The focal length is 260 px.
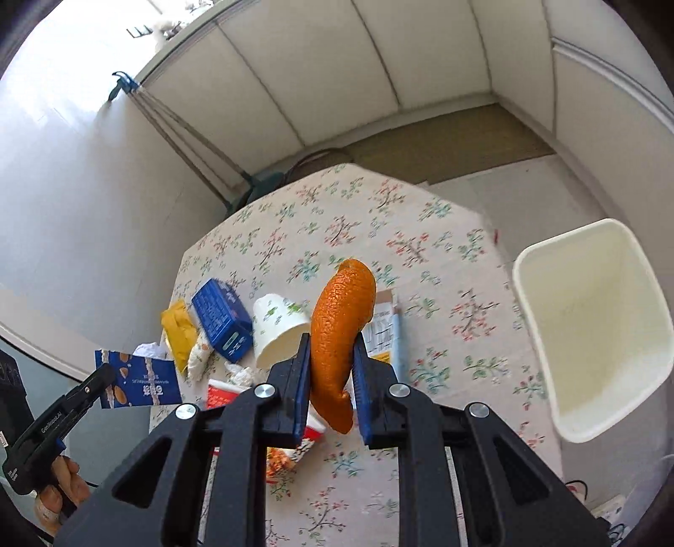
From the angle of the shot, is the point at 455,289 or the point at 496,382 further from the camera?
the point at 455,289

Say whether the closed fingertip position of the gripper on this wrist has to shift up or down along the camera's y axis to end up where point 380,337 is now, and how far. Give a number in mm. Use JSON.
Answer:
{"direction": "down", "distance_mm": 21}

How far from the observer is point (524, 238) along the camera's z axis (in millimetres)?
489

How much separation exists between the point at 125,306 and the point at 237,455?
2.267 ft

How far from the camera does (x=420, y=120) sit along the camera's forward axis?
846mm

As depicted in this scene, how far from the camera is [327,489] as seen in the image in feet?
0.68

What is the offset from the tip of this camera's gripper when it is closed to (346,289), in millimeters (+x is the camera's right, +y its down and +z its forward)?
(6, -31, 0)

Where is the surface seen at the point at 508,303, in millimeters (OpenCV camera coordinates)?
(182, 26, 223)

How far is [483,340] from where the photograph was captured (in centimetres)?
22.0

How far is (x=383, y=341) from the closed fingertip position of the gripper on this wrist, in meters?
0.12

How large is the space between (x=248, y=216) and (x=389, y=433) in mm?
486

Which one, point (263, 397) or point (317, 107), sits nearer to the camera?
point (263, 397)

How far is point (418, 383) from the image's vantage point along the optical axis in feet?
0.76

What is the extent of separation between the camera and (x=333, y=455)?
226 millimetres

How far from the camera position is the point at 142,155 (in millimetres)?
618

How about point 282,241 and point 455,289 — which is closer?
point 455,289

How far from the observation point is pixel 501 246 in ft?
1.67

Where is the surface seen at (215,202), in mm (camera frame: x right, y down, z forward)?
(-465, -303, 932)

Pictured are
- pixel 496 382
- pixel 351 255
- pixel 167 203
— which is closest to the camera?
pixel 496 382

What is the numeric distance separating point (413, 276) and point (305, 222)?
7.91 inches

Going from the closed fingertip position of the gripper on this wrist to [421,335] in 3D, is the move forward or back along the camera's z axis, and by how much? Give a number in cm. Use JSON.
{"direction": "forward", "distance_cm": 12.3}

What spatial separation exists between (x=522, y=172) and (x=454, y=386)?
69.7cm

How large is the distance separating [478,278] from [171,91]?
1069 mm

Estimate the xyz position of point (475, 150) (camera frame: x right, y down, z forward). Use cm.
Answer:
(46.6, -41.7, 67.4)

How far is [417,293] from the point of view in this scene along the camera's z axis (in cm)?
27.7

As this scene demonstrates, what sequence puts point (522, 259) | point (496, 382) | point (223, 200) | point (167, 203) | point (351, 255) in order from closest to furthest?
point (496, 382) < point (522, 259) < point (351, 255) < point (167, 203) < point (223, 200)

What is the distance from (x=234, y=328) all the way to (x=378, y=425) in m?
0.30
